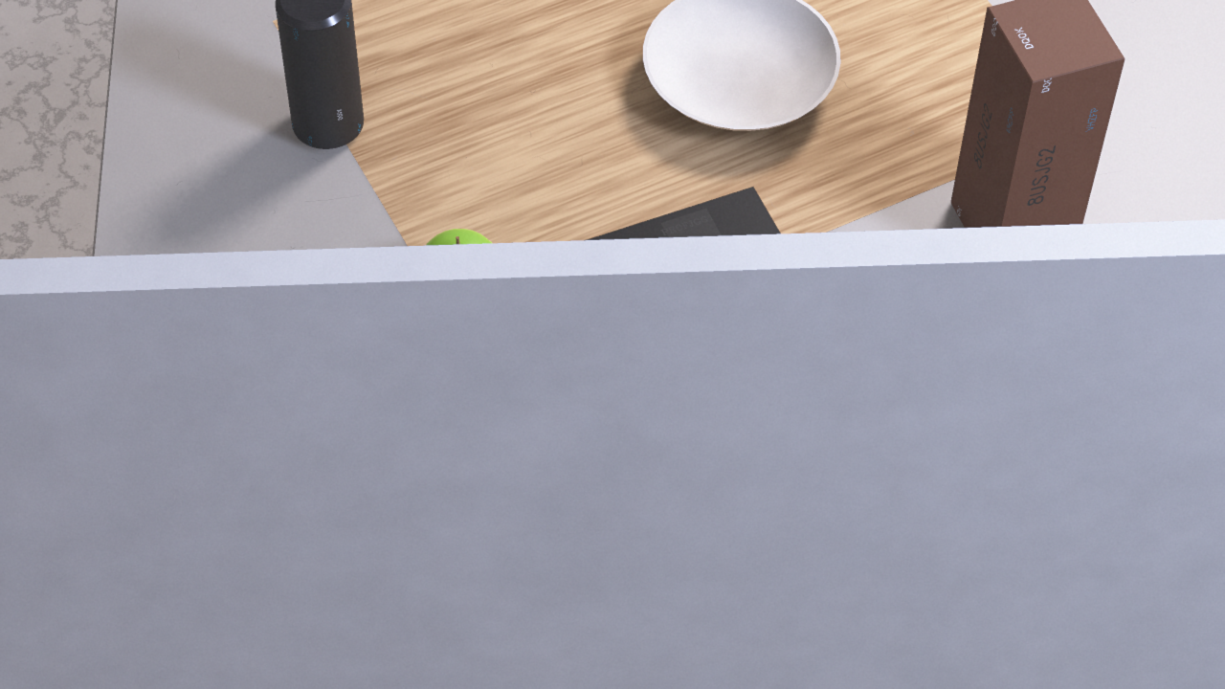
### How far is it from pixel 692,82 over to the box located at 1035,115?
About 32 cm

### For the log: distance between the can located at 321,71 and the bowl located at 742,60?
About 33 cm

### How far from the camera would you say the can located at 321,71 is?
About 177 cm

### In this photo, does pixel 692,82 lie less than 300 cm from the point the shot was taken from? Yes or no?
Yes

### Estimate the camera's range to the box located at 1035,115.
About 165 cm

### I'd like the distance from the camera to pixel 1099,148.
About 170 cm

